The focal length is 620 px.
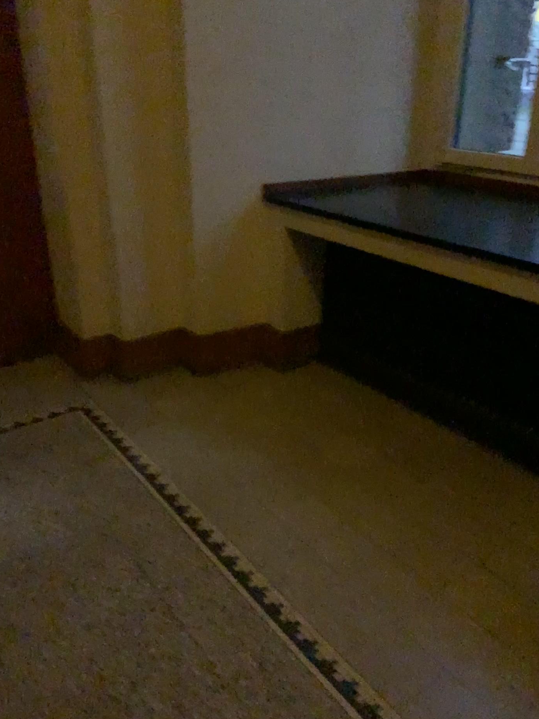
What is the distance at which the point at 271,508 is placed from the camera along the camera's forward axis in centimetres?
229

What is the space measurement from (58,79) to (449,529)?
8.06 ft

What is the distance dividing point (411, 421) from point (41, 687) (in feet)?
6.03

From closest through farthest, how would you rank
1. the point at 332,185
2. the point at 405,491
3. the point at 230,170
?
the point at 405,491
the point at 230,170
the point at 332,185

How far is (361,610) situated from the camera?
1.86 m

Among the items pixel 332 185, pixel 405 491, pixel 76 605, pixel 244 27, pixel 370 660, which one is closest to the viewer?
pixel 370 660

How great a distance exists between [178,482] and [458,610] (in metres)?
1.11

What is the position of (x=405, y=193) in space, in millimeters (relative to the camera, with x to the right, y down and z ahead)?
(699, -851, 3188)

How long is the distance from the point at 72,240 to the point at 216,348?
898 millimetres

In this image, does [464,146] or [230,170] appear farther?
[464,146]

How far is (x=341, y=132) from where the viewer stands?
10.6ft

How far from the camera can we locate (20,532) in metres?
2.16

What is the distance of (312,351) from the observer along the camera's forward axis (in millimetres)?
3378

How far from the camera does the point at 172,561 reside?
2.04 metres

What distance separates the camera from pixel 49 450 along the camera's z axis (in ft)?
8.61

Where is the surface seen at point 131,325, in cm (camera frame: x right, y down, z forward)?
(-70, -18, 318)

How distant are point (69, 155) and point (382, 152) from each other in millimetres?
1635

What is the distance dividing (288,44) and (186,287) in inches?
49.5

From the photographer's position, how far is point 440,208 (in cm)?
301

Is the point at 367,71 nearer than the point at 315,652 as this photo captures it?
No

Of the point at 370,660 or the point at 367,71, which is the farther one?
the point at 367,71

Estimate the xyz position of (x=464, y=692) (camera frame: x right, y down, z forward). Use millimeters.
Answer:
(503, 861, 1627)

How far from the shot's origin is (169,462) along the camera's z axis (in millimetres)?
2555
